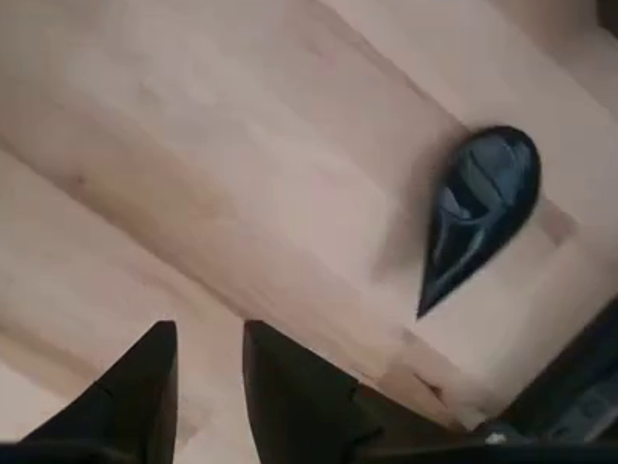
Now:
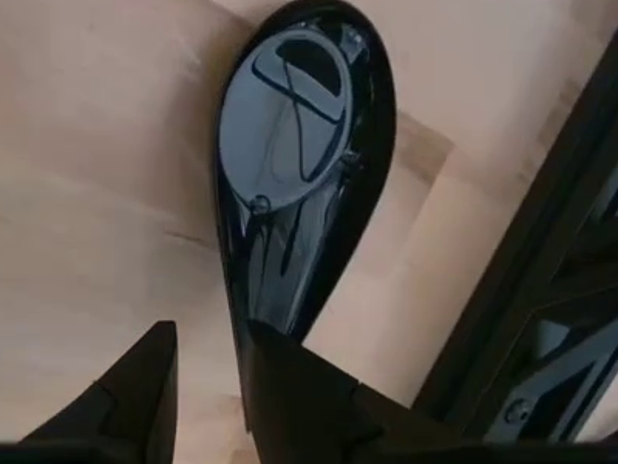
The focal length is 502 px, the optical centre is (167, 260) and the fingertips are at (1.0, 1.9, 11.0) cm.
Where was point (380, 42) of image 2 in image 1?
[541, 152]
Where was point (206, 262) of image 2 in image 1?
[413, 244]
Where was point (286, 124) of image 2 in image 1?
[476, 185]
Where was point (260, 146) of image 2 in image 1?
[460, 191]
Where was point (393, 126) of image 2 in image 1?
[533, 199]
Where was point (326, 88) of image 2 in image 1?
[501, 172]
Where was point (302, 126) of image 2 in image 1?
[483, 188]
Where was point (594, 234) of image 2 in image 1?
out of view
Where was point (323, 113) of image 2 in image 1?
[495, 184]
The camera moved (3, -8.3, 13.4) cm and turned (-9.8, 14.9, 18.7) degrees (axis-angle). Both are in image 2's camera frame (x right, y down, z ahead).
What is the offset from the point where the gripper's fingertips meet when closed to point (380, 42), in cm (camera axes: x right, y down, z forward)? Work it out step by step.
Match in image 1: (541, 152)
Lens distortion: small
Without the rotation = (541, 152) rotated by (9.8, -14.9, -18.7) degrees = (326, -9)
Shift in x = 326 − 380 = -54 px
Pixels from centre = 326 − 167 = 159 px
Depth = (focal length × move right − pixels from centre × move ahead) ÷ shift = (502 × 3 − 159 × 13.4) ÷ (-54) = (1506 − 2130.6) ÷ (-54) = -624.6 ÷ (-54) = 11.6 cm
Right of the camera = (x − centre x) × depth ÷ focal length = (380 − 167) × 11.6 ÷ 502 = 4.9 cm
Down from the camera = (y − centre y) × depth ÷ focal length = (42 − 260) × 11.6 ÷ 502 = -5.0 cm
From the fingertips = (right, down, depth) − fingertips = (4.9, -5.0, 11.6) − (1.0, 1.9, 11.0) = (3.9, -6.9, 0.6) cm
If I closed now, would that point be between the fingertips? no
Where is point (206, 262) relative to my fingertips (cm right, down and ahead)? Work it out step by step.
Match in image 1: (413, 244)
Lens distortion: small
Without the rotation = (413, 244) rotated by (9.8, -14.9, -18.7) degrees = (243, 108)
Shift in y = 108 − 262 = -154 px
Pixels from centre = 108 − 260 = -152 px
Depth = (focal length × move down − pixels from centre × move ahead) ÷ shift = (502 × (-8.3) − (-152) × 13.4) ÷ (-154) = (-4166.6 − (-2036.8)) ÷ (-154) = -2129.8 ÷ (-154) = 13.8 cm
Right of the camera = (x − centre x) × depth ÷ focal length = (206 − 167) × 13.8 ÷ 502 = 1.1 cm
Down from the camera = (y − centre y) × depth ÷ focal length = (262 − 260) × 13.8 ÷ 502 = 0.1 cm
From the fingertips = (right, down, depth) − fingertips = (1.1, 0.1, 13.8) − (1.0, 1.9, 11.0) = (0.1, -1.8, 2.8) cm
If I closed now, would that point be between the fingertips? no
